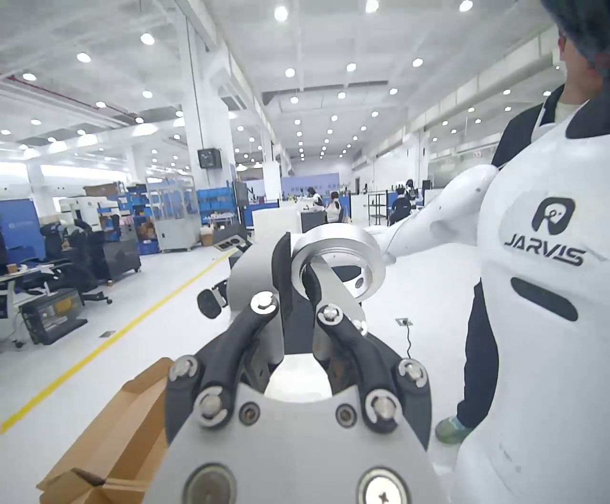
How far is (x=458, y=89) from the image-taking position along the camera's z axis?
6.304 metres

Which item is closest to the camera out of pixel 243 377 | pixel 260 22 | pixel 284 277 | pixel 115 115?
pixel 243 377

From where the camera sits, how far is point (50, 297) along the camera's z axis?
2224 millimetres

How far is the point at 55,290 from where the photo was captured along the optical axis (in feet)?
8.128

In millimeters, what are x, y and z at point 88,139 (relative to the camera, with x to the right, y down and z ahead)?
(-6258, -3464, 6384)

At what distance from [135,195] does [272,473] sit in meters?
7.443

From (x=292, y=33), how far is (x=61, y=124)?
6.702m

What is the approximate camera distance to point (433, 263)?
11.949 ft

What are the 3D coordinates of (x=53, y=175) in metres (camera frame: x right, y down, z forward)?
(-6.518, -2.125, 5.609)

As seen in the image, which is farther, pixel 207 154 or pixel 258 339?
pixel 207 154

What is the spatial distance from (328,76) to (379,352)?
7801 mm

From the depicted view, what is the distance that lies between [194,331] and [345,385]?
8.217ft

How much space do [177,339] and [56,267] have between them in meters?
2.043

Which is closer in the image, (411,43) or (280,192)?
(411,43)

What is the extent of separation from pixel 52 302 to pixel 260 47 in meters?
6.170

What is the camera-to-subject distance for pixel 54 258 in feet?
10.270

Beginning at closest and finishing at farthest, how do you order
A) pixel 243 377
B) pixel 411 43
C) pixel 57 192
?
pixel 243 377, pixel 411 43, pixel 57 192

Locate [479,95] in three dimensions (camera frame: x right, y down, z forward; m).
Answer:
(4.971, -4.369, 5.809)

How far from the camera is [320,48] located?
5.124m

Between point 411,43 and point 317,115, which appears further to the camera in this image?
point 317,115

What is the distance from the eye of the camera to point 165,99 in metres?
5.954

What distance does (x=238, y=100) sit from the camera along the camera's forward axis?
241.99 inches

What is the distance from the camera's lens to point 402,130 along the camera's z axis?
775.6cm
